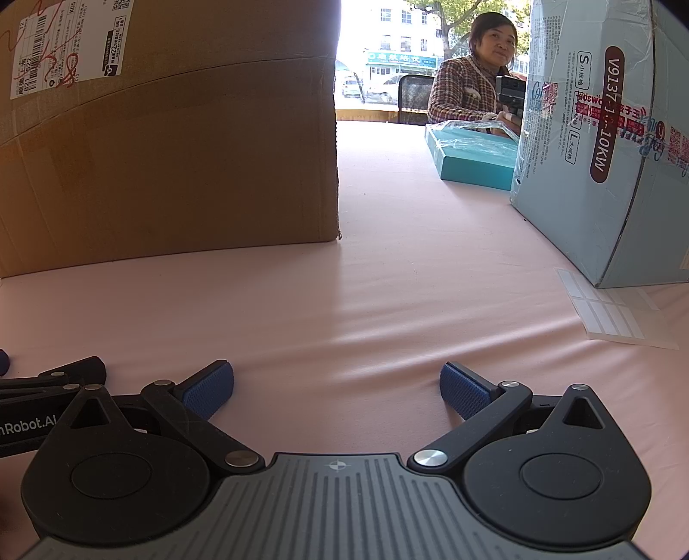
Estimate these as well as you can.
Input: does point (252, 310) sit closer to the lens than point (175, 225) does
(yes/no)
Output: yes
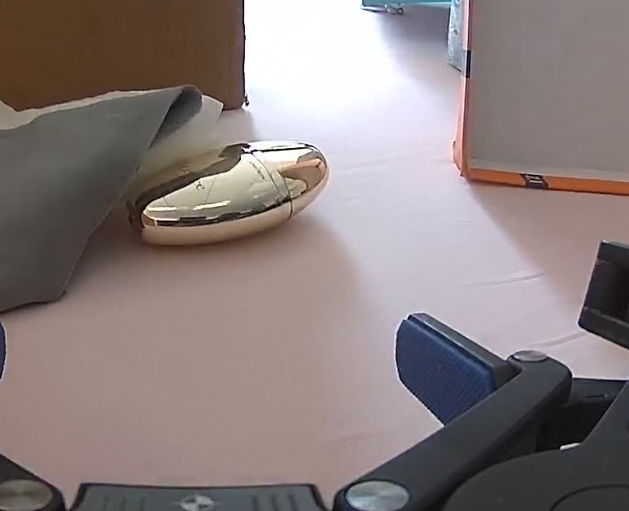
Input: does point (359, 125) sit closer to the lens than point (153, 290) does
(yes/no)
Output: no
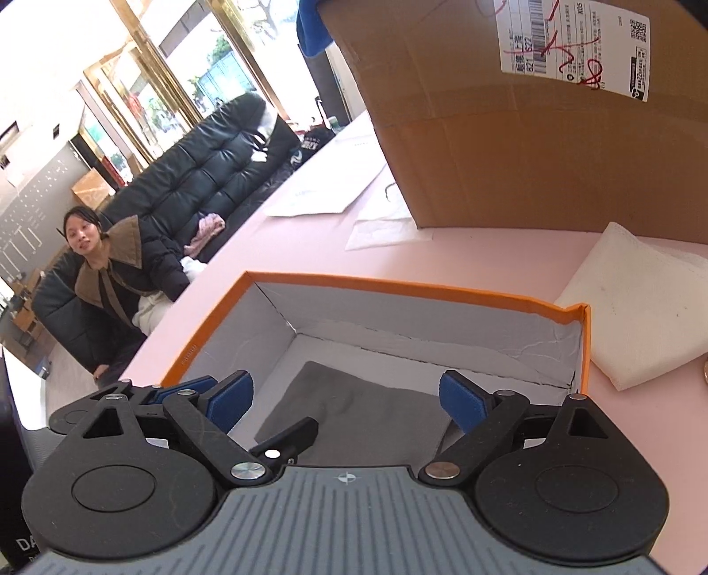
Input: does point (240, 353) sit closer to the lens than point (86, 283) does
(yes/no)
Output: yes
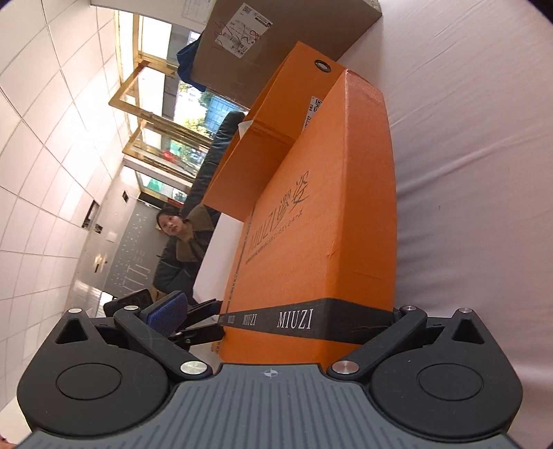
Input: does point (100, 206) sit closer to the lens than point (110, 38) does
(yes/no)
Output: no
